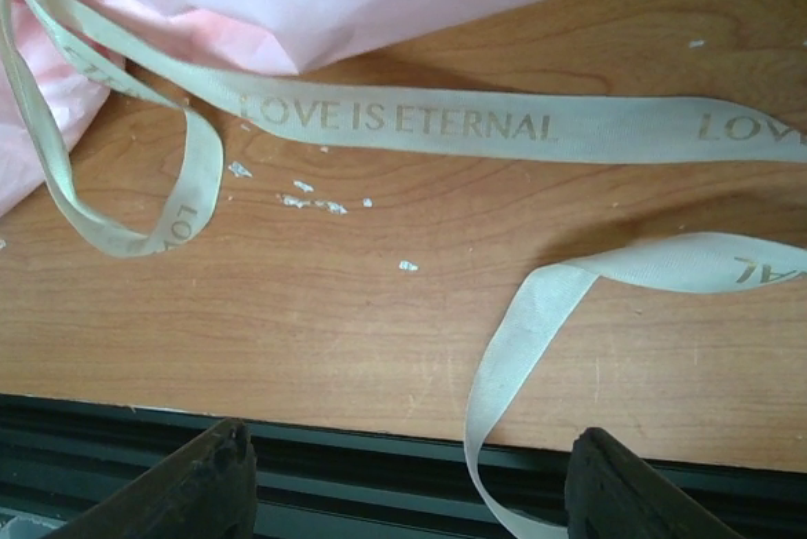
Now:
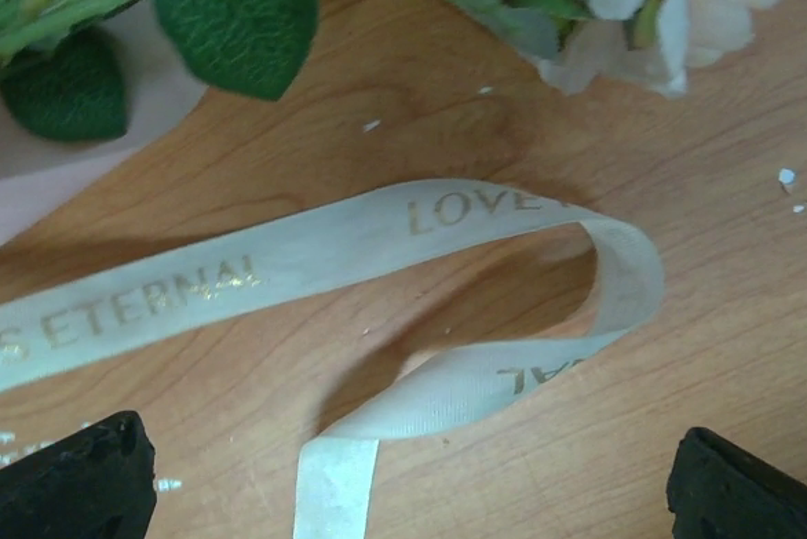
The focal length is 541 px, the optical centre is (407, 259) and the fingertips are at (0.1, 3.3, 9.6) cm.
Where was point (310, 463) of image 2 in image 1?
[533, 283]
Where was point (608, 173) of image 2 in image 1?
out of view
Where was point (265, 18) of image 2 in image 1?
out of view
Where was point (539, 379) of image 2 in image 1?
[763, 277]
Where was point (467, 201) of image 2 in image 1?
[757, 126]
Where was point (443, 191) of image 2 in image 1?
[737, 114]
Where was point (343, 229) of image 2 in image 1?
[637, 119]
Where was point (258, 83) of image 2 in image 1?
out of view
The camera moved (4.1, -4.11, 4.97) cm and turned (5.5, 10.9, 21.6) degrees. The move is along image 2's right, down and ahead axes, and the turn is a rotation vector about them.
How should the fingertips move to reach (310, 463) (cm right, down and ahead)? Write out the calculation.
Same point in image 1: (533, 283)
Lens distortion: small
Corrected for the turn = (533, 283) rotated by (-5.5, -10.9, -21.6) degrees = (440, 305)
Parallax in y = 305 − 463 = -158 px
Pixels from centre = 305 − 259 = 46 px
Depth = (focal length × move down − pixels from centre × move ahead) ÷ parallax = (541 × (-4.11) − 46 × 4.97) ÷ (-158) = (-2223.51 − 228.62) ÷ (-158) = -2452.13 ÷ (-158) = 15.5 cm
Right of the camera = (x − centre x) × depth ÷ focal length = (310 − 407) × 15.5 ÷ 541 = -2.8 cm
Down from the camera = (y − centre y) × depth ÷ focal length = (463 − 259) × 15.5 ÷ 541 = 5.8 cm
From the fingertips = (right, down, depth) − fingertips = (-2.8, 5.8, 15.5) − (0.1, 3.3, 9.6) = (-2.9, 2.5, 5.9) cm
Would closing now pinch that exact spot? no
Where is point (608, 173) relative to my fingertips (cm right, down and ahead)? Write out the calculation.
Same point in image 1: out of view, so can't triangulate
Depth ≈ 14.4 cm
Right of the camera = (x − centre x) × depth ÷ focal length = (608 − 407) × 14.4 ÷ 541 = 5.4 cm
Down from the camera = (y − centre y) × depth ÷ focal length = (173 − 259) × 14.4 ÷ 541 = -2.3 cm
From the fingertips = (right, down, depth) − fingertips = (5.4, -2.3, 14.4) − (0.1, 3.3, 9.6) = (5.3, -5.6, 4.8) cm
Would closing now pinch that exact spot? no
